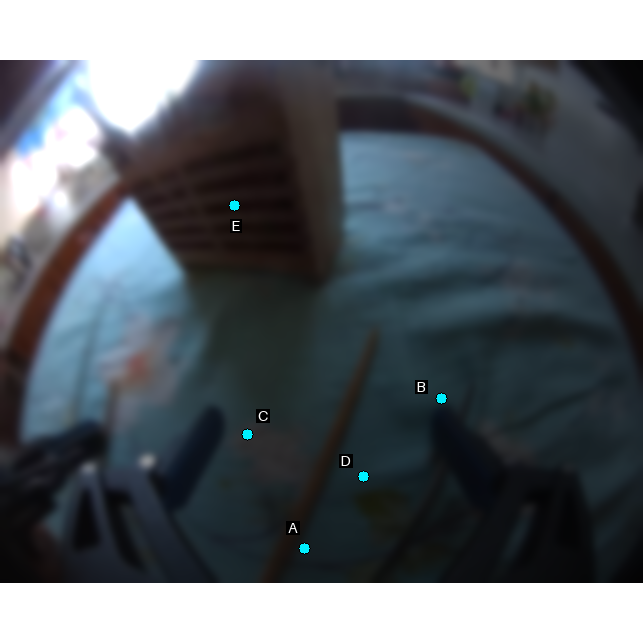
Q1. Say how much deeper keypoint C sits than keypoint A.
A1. With keypoint A set to zero depth, keypoint C sits at 31 mm.

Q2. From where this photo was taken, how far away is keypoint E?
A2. Judging by eye, keypoint E is 112 mm from the camera.

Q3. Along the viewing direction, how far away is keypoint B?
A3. Along the camera's viewing axis, keypoint B is 110 mm out.

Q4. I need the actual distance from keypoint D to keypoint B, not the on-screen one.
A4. Keypoint B lies at a distance from keypoint D of about 53 mm.

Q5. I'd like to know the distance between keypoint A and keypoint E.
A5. As the crow flies, keypoint A to keypoint E is 173 mm.

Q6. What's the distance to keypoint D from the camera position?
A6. The camera sees keypoint D at a depth of 97 mm.

